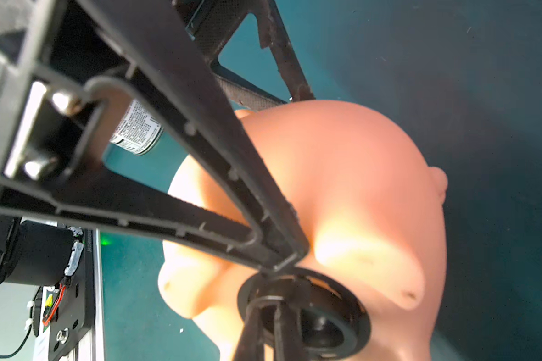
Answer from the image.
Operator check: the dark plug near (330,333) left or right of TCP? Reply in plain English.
The lateral correction needed for the dark plug near (330,333) is to the right.
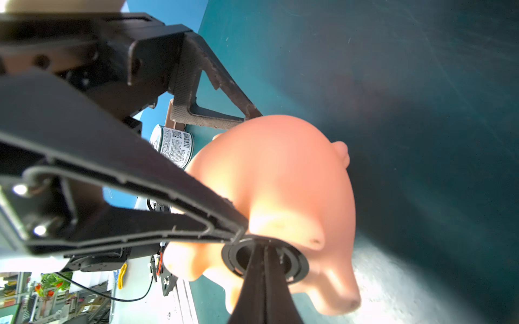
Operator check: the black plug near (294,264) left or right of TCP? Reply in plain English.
The lateral correction needed for the black plug near (294,264) is to the right.
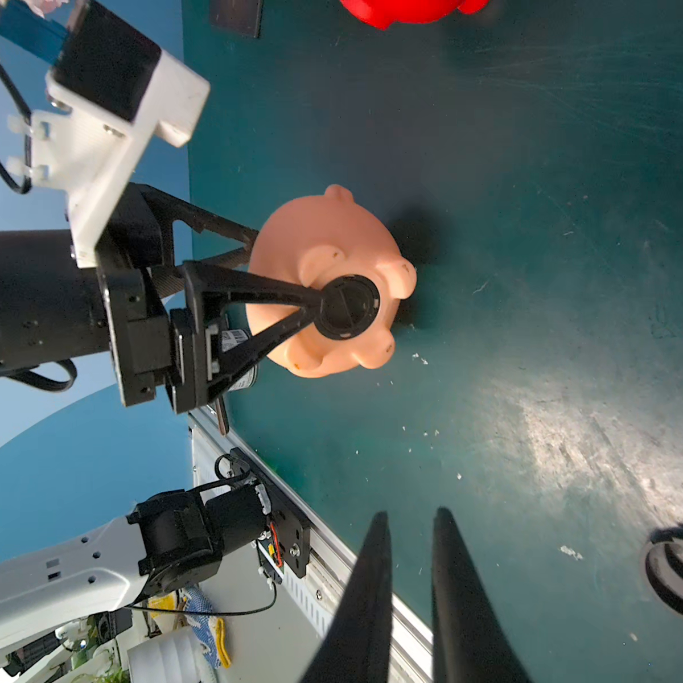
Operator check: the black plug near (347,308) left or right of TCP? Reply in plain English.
The lateral correction needed for the black plug near (347,308) is to the left.
